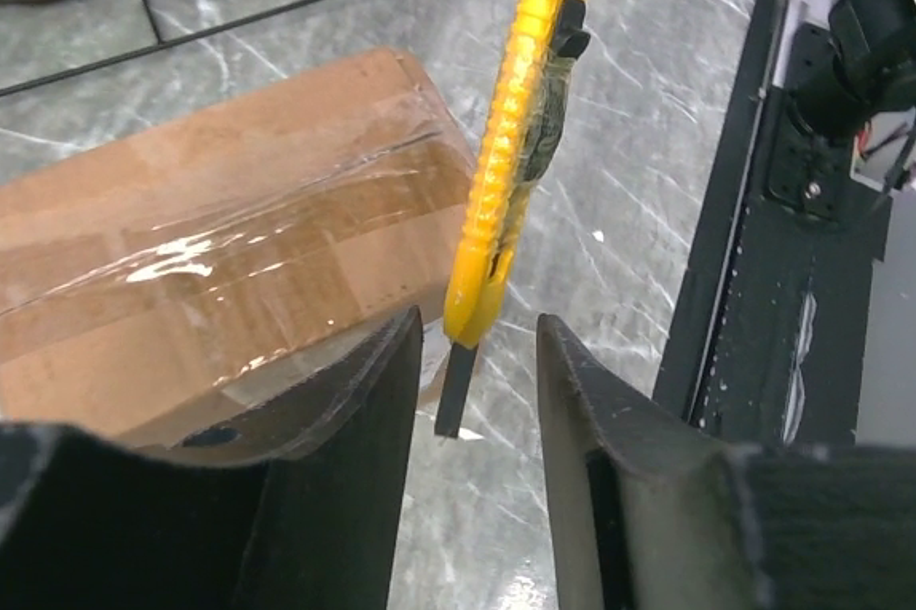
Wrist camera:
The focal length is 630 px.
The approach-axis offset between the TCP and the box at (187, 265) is 4 cm.
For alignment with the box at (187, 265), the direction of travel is left.
